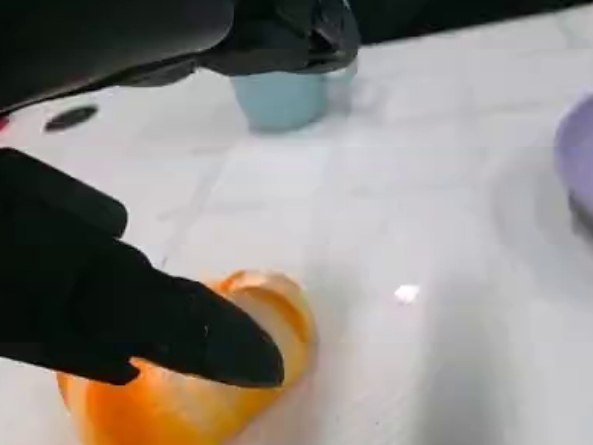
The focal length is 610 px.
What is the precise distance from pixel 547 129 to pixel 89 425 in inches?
12.33

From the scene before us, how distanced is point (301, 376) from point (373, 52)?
40.0cm

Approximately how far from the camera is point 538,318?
0.255 metres

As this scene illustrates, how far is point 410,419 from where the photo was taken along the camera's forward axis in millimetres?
227

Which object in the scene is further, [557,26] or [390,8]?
[390,8]

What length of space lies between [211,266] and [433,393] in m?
0.146

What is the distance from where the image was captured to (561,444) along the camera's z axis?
0.680ft

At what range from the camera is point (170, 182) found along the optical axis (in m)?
0.435

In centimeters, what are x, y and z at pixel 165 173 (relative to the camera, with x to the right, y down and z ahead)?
(-9.9, -3.7, 45.0)

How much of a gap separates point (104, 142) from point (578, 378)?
0.428m

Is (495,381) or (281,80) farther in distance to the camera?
(281,80)

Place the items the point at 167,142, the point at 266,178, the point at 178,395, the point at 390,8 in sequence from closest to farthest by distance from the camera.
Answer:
the point at 178,395 → the point at 266,178 → the point at 167,142 → the point at 390,8

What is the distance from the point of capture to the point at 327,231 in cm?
34.1

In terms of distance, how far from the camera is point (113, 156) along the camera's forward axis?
1.644 feet

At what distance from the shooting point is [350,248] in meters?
0.323

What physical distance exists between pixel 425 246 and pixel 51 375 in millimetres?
195

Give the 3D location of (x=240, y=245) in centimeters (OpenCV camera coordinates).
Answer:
(-3.2, 1.3, 34.7)

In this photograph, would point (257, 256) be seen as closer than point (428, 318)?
No

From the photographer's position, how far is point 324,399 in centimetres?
24.3

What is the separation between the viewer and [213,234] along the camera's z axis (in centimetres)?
36.3

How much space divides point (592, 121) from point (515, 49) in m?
0.204

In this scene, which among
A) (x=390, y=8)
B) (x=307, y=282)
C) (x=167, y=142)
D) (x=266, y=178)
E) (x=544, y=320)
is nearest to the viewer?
(x=544, y=320)

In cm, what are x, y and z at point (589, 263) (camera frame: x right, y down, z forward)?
(12.8, 1.8, 27.6)
